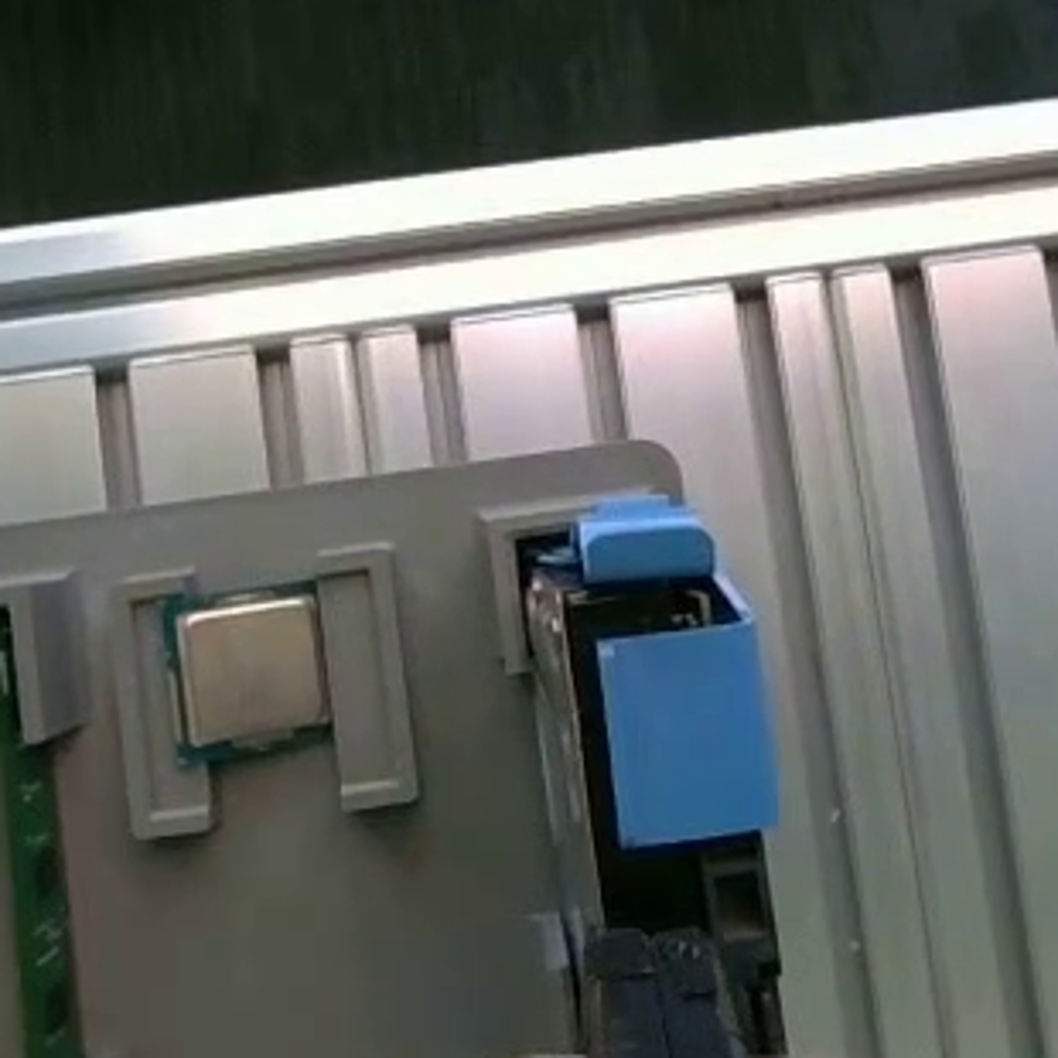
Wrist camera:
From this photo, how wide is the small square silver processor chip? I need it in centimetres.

3.1 centimeters

